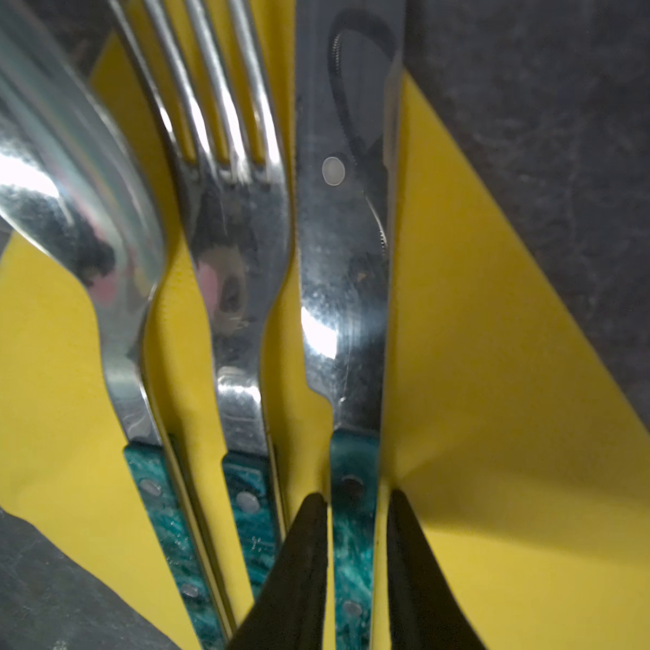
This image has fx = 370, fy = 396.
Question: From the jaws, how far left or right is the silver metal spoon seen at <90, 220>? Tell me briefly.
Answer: Just about 4.7 centimeters to the left.

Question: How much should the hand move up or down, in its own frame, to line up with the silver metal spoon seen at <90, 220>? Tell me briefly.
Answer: Estimate: 7.2 centimeters up.

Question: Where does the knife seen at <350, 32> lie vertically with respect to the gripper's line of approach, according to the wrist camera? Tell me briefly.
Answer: Estimate: 9.8 centimeters up.

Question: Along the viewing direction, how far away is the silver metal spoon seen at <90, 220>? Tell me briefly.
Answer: 6.6 centimeters or so.

